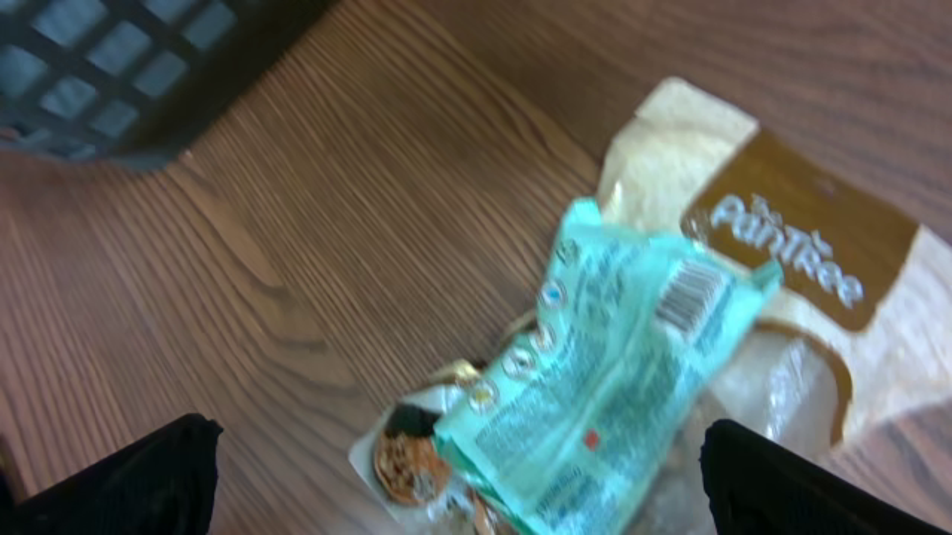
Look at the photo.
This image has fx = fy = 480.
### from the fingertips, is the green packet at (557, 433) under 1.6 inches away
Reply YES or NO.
NO.

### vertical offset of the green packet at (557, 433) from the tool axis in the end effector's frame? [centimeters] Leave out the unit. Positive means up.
-5.4

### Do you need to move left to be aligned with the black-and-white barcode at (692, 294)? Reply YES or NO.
NO.

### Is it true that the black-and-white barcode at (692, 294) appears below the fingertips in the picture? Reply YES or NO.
NO.

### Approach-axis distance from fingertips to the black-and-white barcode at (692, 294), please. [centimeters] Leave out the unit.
6.8

